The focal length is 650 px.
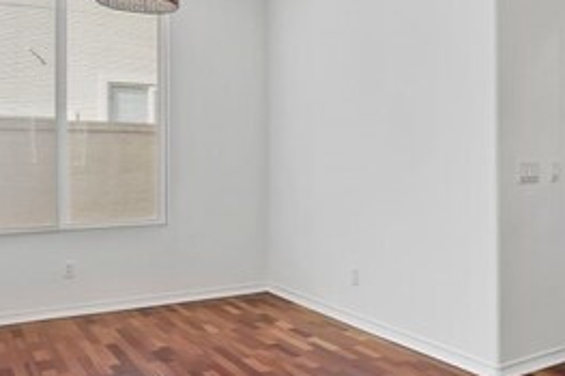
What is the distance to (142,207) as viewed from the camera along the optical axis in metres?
5.70

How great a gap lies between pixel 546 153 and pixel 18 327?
3.95 metres

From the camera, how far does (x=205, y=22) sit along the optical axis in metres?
5.89

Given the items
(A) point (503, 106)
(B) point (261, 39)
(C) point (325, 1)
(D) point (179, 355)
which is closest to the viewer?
(A) point (503, 106)

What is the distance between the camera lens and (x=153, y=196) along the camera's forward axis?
575cm

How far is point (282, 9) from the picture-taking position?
5.84 metres

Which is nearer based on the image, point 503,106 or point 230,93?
point 503,106

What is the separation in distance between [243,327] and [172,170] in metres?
1.63

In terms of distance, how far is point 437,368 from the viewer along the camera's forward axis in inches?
147

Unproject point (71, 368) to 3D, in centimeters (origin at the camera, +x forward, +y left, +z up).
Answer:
(412, 118, -104)

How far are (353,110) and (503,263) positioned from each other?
70.7 inches

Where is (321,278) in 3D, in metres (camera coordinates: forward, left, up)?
(5.35, -0.34, -0.72)

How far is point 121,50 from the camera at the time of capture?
553 centimetres

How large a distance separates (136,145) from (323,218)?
1.67 metres

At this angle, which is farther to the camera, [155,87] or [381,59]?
[155,87]

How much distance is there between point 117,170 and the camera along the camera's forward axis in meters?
5.58

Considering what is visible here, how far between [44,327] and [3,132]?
146 cm

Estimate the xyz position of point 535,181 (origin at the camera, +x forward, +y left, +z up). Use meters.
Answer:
(3.62, -1.48, 0.04)

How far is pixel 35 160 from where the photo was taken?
5302 millimetres

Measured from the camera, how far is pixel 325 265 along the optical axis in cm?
529

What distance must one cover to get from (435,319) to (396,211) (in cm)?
78

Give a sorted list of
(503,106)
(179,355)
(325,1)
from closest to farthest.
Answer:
(503,106) → (179,355) → (325,1)

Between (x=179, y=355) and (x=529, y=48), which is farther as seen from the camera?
(x=179, y=355)
